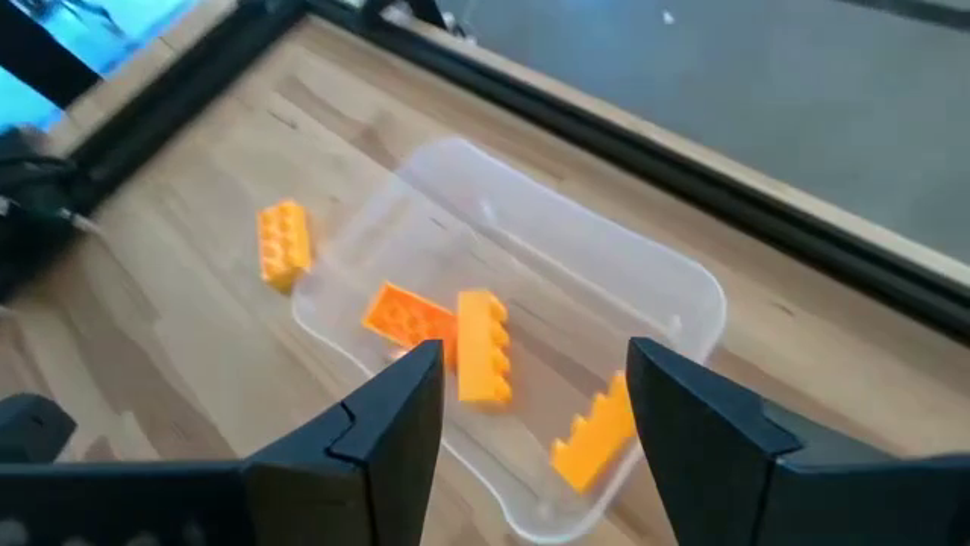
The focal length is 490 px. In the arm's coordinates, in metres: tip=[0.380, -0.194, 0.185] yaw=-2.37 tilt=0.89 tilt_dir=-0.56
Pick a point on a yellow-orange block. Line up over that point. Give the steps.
Yellow-orange block: at (600, 433)
Where the gripper would land: (601, 459)
Gap right in the picture: about 0.001 m
Gap up in the picture: about 0.013 m
Picture right, in the arm's axes = (cos(yaw), sin(yaw)) = (cos(-2.37), sin(-2.37)) = (-0.717, -0.697)
Picture up, in the arm's axes = (-sin(yaw), cos(yaw)) = (0.697, -0.717)
Move = gap right * picture right + gap up * picture up = 0.001 * (-0.717, -0.697) + 0.013 * (0.697, -0.717) = (0.008, -0.010) m
Target = tip + move = (0.380, -0.194) + (0.008, -0.010) = (0.388, -0.204) m
Length of the move = sqrt(0.008^2 + (-0.010)^2) = 0.013 m
Lined up already (within 0.02 m)? 0.013 < 0.02, so yes
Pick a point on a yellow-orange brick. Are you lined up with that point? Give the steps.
Yellow-orange brick: at (281, 220)
Where the gripper would land: (601, 459)
Gap right in the picture: about -0.228 m
Gap up in the picture: about 0.183 m
Picture right, in the arm's axes = (cos(yaw), sin(yaw)) = (cos(-2.37), sin(-2.37)) = (-0.717, -0.697)
Picture up, in the arm's axes = (-sin(yaw), cos(yaw)) = (0.697, -0.717)
Move = gap right * picture right + gap up * picture up = -0.228 * (-0.717, -0.697) + 0.183 * (0.697, -0.717) = (0.291, 0.028) m
Target = tip + move = (0.380, -0.194) + (0.291, 0.028) = (0.671, -0.166) m
Length of the move = sqrt(0.291^2 + 0.028^2) = 0.292 m
Lined up (within 0.02 m)? 0.292 >= 0.02, so no
